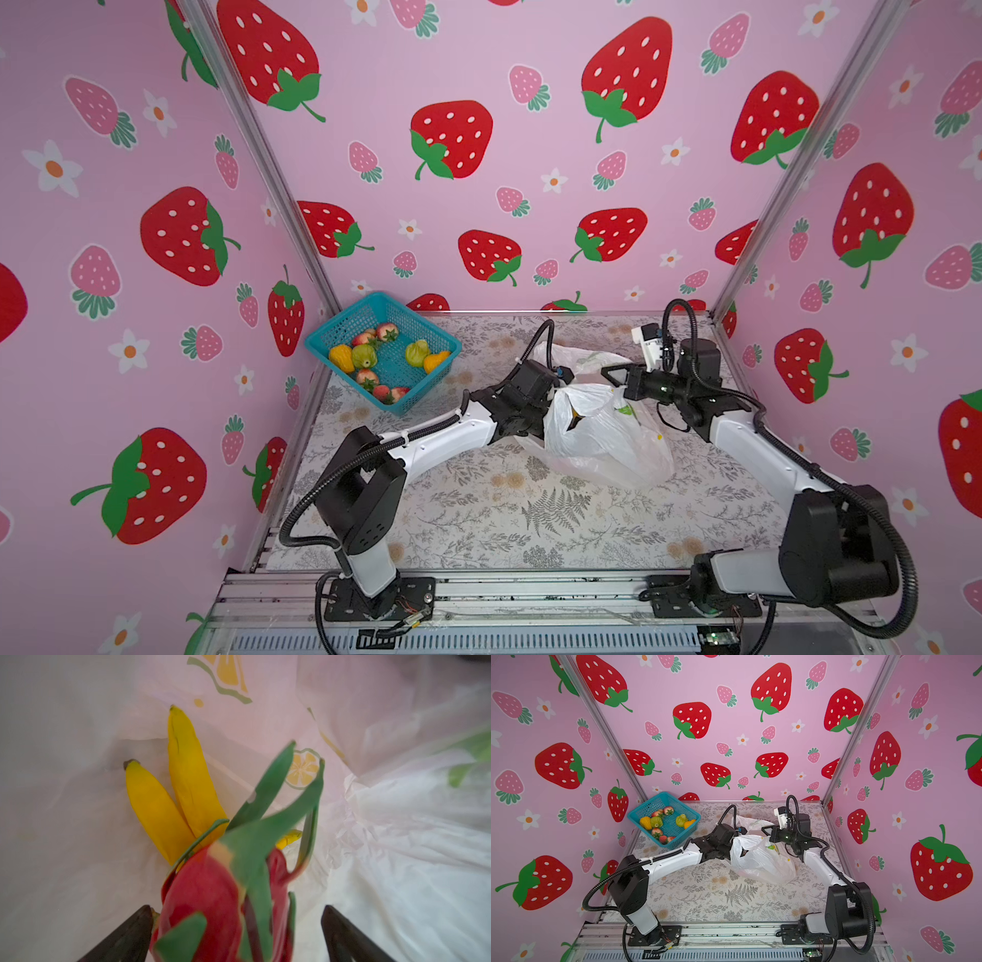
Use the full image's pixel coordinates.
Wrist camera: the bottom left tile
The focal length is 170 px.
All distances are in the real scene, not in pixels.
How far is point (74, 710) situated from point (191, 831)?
178 mm

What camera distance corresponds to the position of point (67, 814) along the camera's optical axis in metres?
0.168

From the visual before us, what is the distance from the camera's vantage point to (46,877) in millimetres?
153

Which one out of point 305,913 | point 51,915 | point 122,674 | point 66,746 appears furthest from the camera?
point 305,913

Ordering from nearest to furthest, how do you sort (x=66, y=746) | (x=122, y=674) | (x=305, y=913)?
(x=66, y=746), (x=122, y=674), (x=305, y=913)

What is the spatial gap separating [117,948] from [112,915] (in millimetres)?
138

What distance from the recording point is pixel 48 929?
148mm

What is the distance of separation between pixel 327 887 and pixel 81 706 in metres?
0.415

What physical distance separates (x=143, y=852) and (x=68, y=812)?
77 millimetres

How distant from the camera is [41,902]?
14.9 centimetres

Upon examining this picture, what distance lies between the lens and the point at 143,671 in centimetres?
22.7

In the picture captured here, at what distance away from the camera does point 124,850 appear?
0.183 metres

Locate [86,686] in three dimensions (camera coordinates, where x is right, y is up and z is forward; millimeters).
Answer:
(-172, 138, 195)

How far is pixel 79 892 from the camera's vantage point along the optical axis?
0.162m

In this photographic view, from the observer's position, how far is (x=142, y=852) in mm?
190

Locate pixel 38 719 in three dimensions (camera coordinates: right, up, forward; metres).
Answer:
(-0.199, 0.091, 0.171)

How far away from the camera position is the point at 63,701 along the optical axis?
18.2 centimetres

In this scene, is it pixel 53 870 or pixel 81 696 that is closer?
pixel 53 870

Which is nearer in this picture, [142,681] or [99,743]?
[99,743]

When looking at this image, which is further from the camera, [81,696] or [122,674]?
[122,674]

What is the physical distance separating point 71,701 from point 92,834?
13.8cm

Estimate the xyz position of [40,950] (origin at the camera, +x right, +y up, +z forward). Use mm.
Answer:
(-168, -106, 144)

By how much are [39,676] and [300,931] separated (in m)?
0.433
